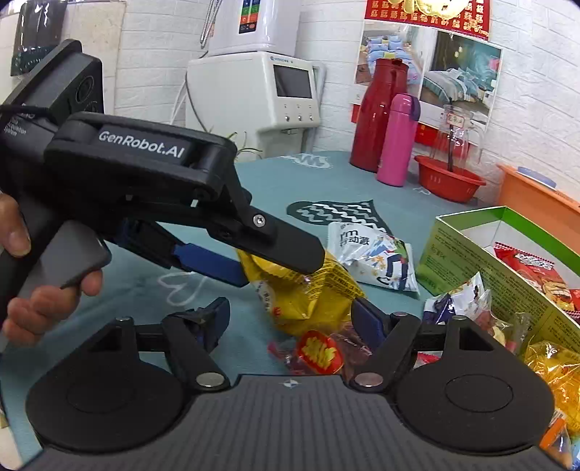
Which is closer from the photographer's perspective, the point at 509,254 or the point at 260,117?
the point at 509,254

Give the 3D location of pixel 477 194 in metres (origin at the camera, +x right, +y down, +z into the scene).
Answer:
(0.472, -0.103, 0.564)

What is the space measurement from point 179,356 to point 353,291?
10.1cm

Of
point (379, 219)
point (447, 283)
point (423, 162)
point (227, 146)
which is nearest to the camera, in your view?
point (227, 146)

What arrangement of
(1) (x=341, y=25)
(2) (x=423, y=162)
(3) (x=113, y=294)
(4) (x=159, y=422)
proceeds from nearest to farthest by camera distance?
1. (4) (x=159, y=422)
2. (3) (x=113, y=294)
3. (2) (x=423, y=162)
4. (1) (x=341, y=25)

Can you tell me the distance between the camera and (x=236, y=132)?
716 mm

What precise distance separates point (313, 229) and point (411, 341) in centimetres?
24.5

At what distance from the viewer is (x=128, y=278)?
0.200 meters

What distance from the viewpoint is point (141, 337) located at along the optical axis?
0.075 m

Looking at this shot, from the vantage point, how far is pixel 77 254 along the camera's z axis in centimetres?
9.9

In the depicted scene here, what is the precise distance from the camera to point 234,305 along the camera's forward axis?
193 millimetres

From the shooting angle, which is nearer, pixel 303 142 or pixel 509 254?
pixel 509 254

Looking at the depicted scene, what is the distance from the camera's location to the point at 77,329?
0.463ft

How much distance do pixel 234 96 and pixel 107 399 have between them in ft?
2.542

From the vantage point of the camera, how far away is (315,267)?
0.129 m

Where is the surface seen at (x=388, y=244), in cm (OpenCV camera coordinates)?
(8.8, 0.9, 23.9)

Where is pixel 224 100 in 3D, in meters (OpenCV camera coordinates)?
(-0.199, -0.393, 0.708)

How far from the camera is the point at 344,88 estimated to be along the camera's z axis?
0.707m

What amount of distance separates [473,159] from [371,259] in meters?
0.537

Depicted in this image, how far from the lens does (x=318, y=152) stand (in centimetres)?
71.4

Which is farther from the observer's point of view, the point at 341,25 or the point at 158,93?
the point at 158,93

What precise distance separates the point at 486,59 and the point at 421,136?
0.287 meters

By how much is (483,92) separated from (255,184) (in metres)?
0.574
